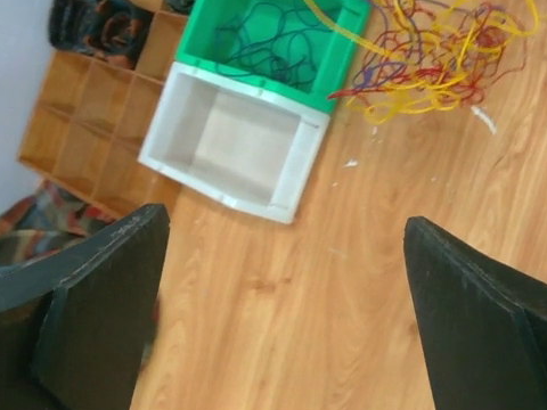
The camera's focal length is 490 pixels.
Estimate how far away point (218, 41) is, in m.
0.583
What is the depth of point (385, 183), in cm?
49.9
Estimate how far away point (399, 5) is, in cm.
51.3
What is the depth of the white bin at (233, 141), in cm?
55.3
